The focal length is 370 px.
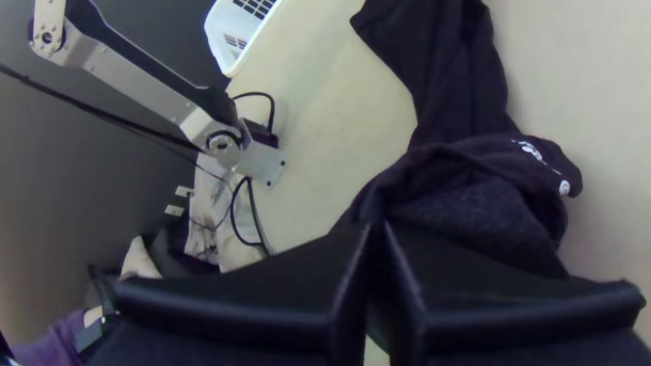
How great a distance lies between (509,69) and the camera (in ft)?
0.999

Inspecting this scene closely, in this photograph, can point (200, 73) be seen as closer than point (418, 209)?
No

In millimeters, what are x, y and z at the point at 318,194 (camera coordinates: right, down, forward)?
(-9, 15, 462)

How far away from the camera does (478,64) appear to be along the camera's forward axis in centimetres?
31.2

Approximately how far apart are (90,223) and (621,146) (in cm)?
245.9

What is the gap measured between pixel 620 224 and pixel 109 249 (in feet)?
8.513

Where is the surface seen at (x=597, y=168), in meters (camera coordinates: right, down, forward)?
(0.212, -0.005, 0.232)

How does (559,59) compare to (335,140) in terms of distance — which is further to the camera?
(335,140)

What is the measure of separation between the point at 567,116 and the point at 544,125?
22mm

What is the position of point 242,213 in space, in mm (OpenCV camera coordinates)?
(-134, 52, 583)

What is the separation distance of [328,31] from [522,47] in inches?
12.25

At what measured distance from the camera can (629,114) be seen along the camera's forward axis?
21.5 cm

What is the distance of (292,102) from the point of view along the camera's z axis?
1.793 ft

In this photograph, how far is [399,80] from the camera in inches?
15.76

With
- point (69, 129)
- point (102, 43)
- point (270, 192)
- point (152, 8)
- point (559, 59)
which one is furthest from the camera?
point (69, 129)

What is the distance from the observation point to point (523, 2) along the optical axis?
300mm

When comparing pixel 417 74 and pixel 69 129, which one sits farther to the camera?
pixel 69 129

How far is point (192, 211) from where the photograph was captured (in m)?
2.058

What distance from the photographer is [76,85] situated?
4.390 ft

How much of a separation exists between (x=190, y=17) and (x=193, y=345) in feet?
5.308

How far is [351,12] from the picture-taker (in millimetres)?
495

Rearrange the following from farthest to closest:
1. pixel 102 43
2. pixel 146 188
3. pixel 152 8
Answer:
1. pixel 146 188
2. pixel 152 8
3. pixel 102 43

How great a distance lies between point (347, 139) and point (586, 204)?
28.4 centimetres
